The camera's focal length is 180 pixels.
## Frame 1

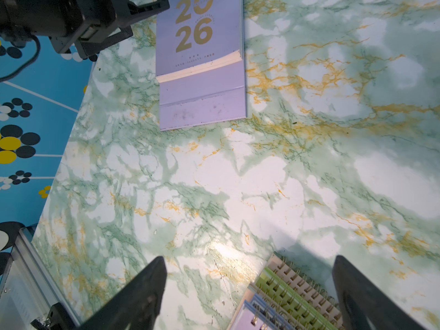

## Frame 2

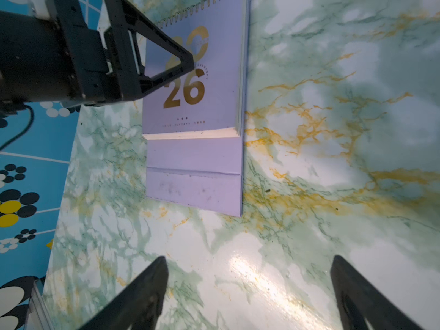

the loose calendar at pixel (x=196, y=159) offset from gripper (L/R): left by 2 inches
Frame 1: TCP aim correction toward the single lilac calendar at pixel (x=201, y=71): left by 3 inches and up by 3 inches
